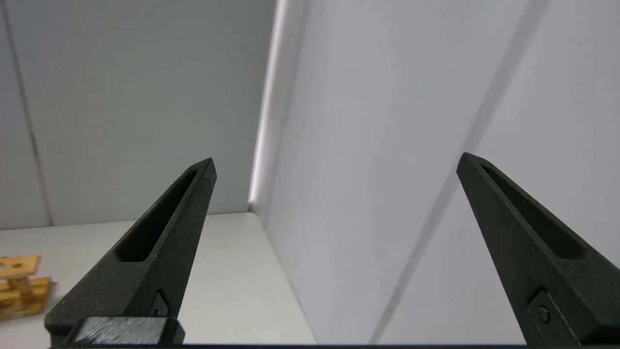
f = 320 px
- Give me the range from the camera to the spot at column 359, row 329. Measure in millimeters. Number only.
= 417
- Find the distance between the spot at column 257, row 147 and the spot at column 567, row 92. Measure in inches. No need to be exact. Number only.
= 23
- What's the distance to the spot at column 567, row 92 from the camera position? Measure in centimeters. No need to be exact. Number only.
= 20
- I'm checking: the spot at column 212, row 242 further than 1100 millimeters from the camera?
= no
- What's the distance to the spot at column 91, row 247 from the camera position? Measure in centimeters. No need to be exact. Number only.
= 60
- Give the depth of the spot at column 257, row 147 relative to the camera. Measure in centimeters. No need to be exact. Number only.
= 72
